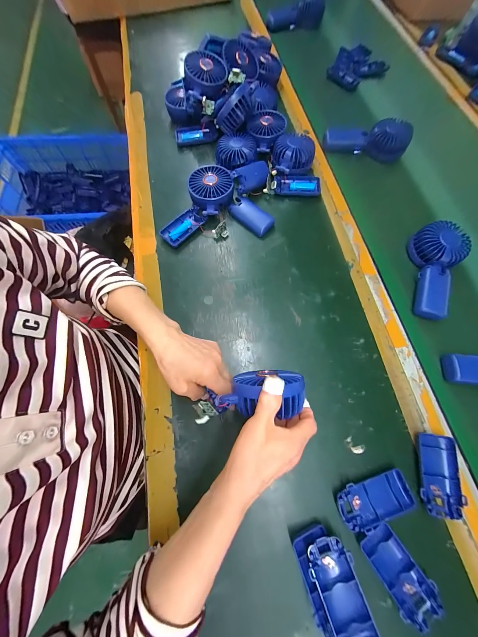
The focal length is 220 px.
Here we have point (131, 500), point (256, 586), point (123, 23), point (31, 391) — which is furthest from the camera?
point (123, 23)

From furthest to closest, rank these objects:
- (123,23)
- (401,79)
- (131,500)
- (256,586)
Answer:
1. (123,23)
2. (401,79)
3. (131,500)
4. (256,586)

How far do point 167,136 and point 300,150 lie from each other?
33.7cm

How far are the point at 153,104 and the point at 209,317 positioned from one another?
0.621 m

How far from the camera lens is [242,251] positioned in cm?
41.9

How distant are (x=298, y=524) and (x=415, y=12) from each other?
1562 mm

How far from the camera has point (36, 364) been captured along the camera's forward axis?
0.201 m

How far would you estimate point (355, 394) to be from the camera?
33.5 centimetres

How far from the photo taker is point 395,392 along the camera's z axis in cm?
33.5

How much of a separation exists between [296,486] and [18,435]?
0.317 metres

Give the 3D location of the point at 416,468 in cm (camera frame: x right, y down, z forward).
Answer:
(24.7, 20.9, 30.8)

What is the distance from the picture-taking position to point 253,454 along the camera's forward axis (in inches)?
8.08

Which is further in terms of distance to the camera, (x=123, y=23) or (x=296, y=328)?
(x=123, y=23)

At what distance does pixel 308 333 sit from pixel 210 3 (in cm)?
116.0

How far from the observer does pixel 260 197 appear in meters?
0.465

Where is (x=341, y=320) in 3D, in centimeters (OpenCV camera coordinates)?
(17.2, 0.3, 37.3)

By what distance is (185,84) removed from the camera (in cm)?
48.9

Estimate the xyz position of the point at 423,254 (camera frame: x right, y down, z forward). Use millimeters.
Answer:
(335, -117, 403)

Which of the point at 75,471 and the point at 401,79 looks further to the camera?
the point at 401,79

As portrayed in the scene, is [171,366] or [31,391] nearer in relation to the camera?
[31,391]

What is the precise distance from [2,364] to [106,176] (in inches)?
56.20

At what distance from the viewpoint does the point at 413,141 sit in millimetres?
646

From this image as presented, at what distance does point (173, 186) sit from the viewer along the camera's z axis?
20.28 inches
